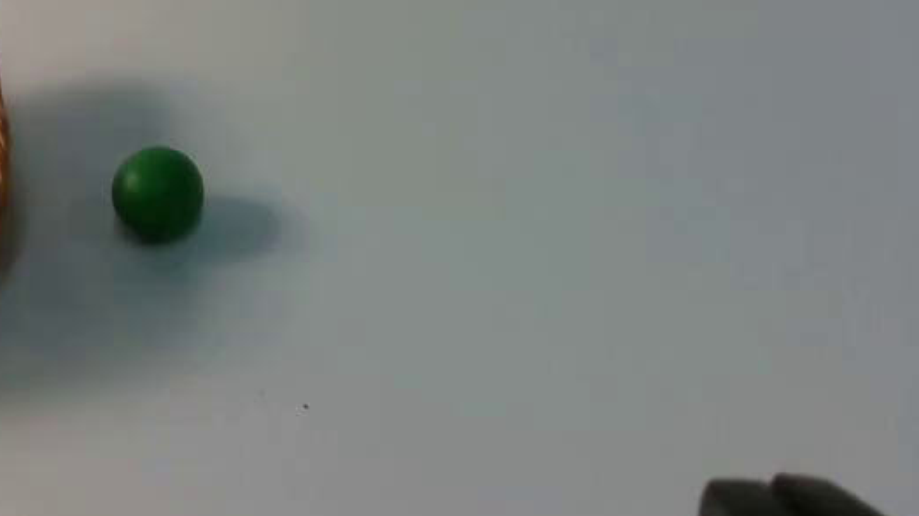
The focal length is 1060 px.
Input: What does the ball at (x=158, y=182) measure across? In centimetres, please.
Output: about 4.3 centimetres
